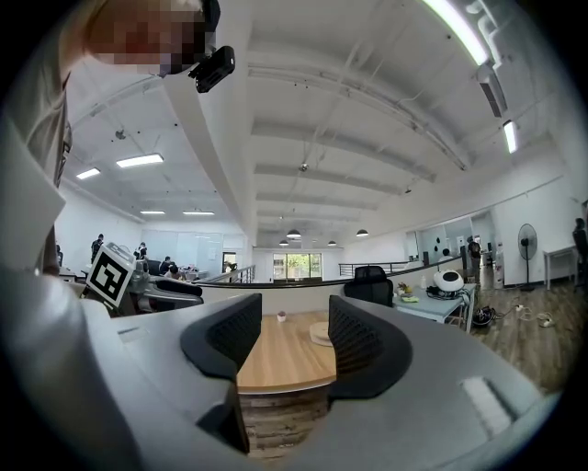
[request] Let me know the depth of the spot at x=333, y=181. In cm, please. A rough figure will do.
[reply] About 417 centimeters from the camera.
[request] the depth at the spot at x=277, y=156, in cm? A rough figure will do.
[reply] The camera is 335 centimeters from the spot at x=277, y=156.
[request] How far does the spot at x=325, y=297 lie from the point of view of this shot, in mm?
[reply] The depth is 1271 millimeters.
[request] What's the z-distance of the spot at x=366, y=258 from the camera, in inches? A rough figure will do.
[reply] It's 249 inches away.
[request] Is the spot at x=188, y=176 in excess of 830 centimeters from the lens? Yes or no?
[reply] no
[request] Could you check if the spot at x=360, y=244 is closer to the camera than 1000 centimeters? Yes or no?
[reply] yes
